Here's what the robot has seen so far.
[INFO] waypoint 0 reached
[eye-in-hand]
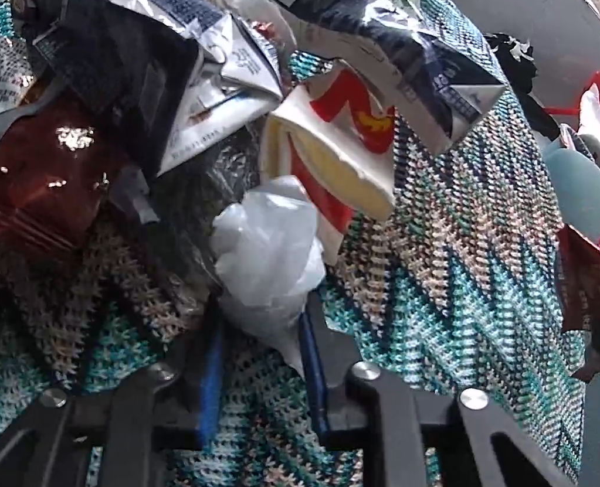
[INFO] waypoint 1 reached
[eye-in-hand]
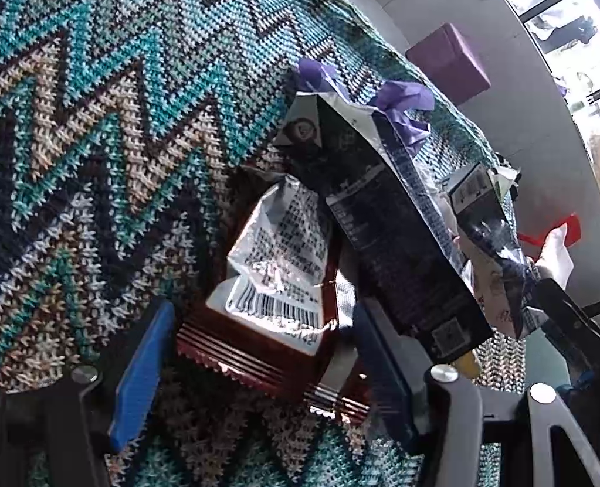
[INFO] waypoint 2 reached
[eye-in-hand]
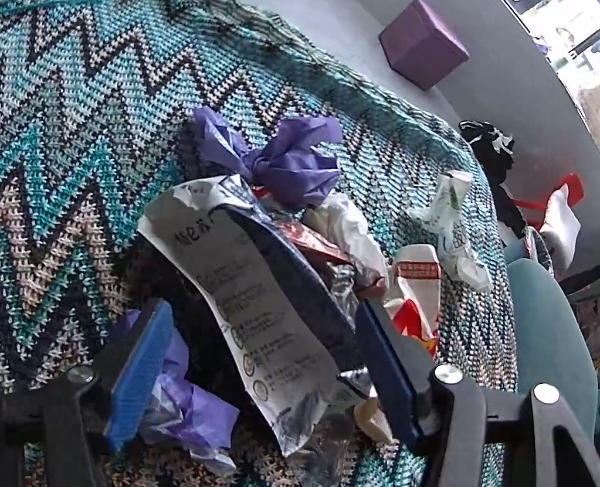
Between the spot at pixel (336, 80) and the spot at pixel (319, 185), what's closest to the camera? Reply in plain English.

The spot at pixel (319, 185) is in front.

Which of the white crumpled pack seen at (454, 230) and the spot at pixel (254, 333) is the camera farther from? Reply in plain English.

Farther: the white crumpled pack seen at (454, 230)

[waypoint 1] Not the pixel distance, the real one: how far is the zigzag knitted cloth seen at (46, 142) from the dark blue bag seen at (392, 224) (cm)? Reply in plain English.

Approximately 14.6 centimetres.

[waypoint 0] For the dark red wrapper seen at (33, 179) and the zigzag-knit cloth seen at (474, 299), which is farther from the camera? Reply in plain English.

That's the zigzag-knit cloth.

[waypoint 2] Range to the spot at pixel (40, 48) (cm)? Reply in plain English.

The camera is 15.9 centimetres from the spot at pixel (40, 48).

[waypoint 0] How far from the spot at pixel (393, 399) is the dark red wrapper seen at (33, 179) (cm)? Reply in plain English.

10.3 centimetres or so.

